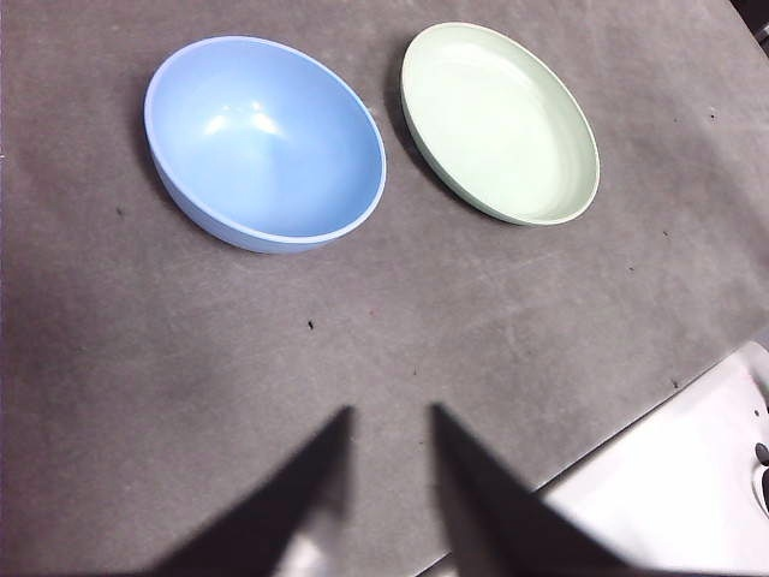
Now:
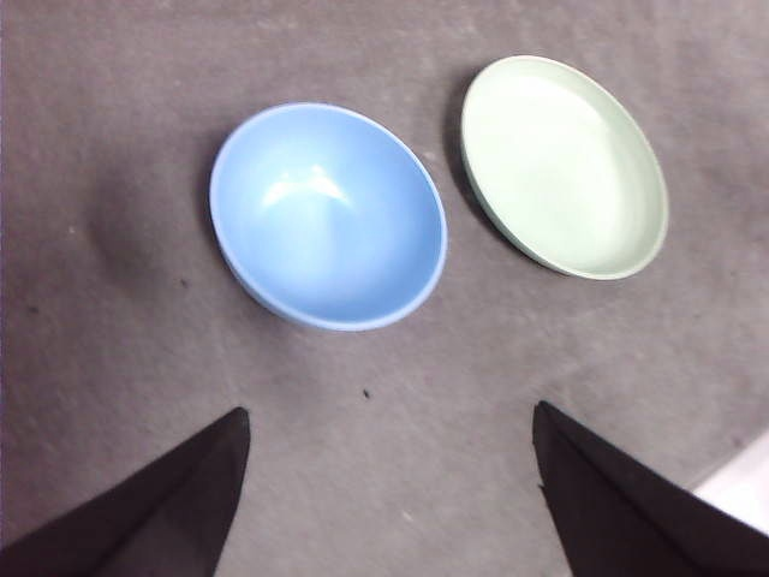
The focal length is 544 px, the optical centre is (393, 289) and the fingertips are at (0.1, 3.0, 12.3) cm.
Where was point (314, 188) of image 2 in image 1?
[255, 124]
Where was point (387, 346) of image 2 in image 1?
[331, 282]
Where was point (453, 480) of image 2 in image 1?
[399, 407]
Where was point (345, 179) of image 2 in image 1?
[285, 117]
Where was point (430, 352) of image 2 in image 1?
[375, 289]
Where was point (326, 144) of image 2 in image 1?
[265, 80]
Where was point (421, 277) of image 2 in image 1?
[362, 203]
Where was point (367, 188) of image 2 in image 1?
[307, 124]
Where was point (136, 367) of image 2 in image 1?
[68, 288]
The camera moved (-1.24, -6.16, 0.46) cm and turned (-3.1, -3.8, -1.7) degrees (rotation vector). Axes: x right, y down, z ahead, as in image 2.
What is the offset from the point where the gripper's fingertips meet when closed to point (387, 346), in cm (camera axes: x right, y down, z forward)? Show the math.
In image 1: (331, 282)
Lens distortion: small
With the camera's turn undone = (331, 282) rotated by (3.1, 3.8, 1.7) degrees = (368, 251)
Disparity in y = 251 - 346 = -95 px
Pixels from centre = 251 - 289 = -38 px
Depth = (focal length * move down - pixels from centre * move ahead) / disparity = (544 * (-6.16) - (-38) * 0.46) / (-95) = (-3351.04 - (-17.48)) / (-95) = -3333.56 / (-95) = 35.1 cm
Right of the camera = (x - centre x) * depth / focal length = (387 - 393) * 35.1 / 544 = -0.4 cm
Down from the camera = (y - centre y) * depth / focal length = (346 - 289) * 35.1 / 544 = 3.7 cm
From the fingertips = (right, down, depth) - fingertips = (-0.4, 3.7, 35.1) - (0.1, 3.0, 12.3) = (-0.5, 0.7, 22.8) cm
Between the fingers? no
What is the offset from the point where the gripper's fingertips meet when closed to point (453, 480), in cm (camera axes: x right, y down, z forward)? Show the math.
In image 1: (399, 407)
Lens distortion: small
With the camera's turn undone = (399, 407) rotated by (3.1, 3.8, 1.7) degrees = (432, 377)
Disparity in y = 377 - 480 = -103 px
Pixels from centre = 377 - 289 = 88 px
Depth = (focal length * move down - pixels from centre * move ahead) / disparity = (544 * (-6.16) - 88 * 0.46) / (-103) = (-3351.04 - 40.48) / (-103) = -3391.52 / (-103) = 32.9 cm
Right of the camera = (x - centre x) * depth / focal length = (453 - 393) * 32.9 / 544 = 3.6 cm
Down from the camera = (y - centre y) * depth / focal length = (480 - 289) * 32.9 / 544 = 11.6 cm
From the fingertips = (right, down, depth) - fingertips = (3.6, 11.6, 32.9) - (0.1, 3.0, 12.3) = (3.5, 8.6, 20.6) cm
Between the fingers? no
